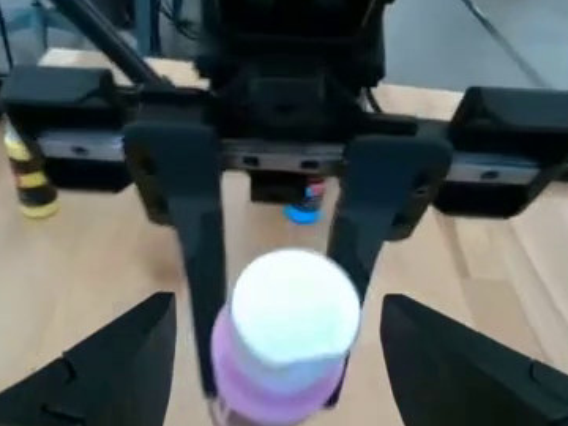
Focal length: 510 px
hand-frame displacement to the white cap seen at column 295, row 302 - 0.1 in to the right, then 0.2 in up, then 0.1 in back.
